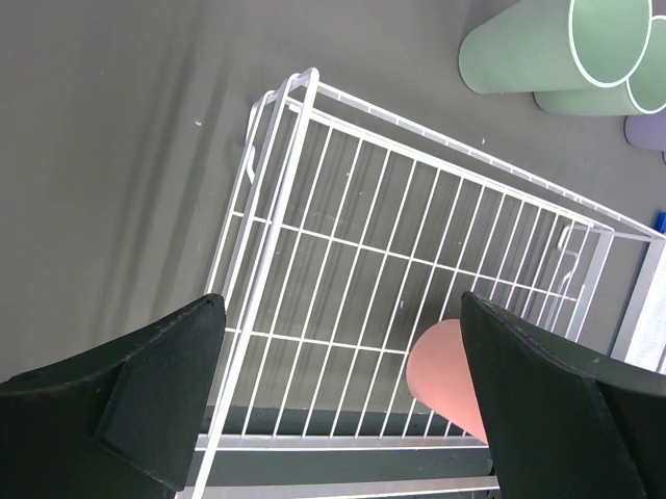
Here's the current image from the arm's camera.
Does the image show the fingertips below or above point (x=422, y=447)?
above
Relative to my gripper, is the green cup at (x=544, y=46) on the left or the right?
right
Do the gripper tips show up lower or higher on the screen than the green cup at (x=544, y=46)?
lower
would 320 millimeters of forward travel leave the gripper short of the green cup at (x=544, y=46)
no
